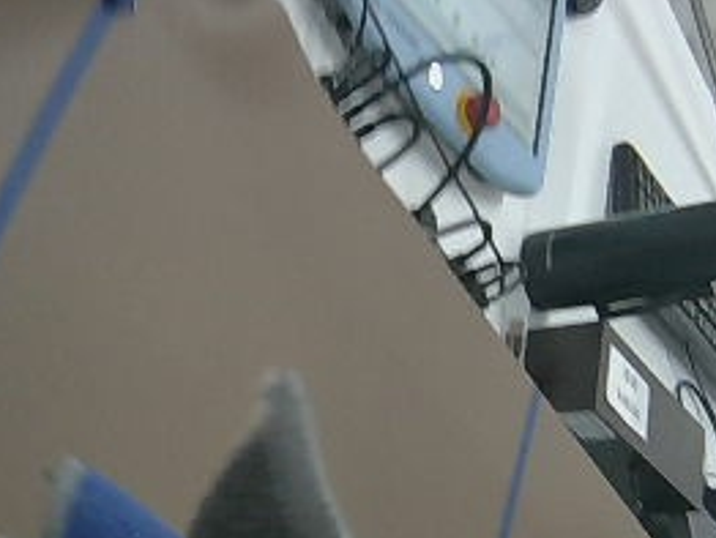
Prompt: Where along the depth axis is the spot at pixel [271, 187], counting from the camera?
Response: approximately 62.3 centimeters

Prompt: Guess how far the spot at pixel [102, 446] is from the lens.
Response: approximately 50.5 centimeters

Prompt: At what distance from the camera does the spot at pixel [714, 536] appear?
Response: approximately 118.6 centimeters

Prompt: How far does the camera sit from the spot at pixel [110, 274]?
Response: approximately 52.4 centimeters

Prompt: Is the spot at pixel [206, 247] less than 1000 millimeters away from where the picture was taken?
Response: yes

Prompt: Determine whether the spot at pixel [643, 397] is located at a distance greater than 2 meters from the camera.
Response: no

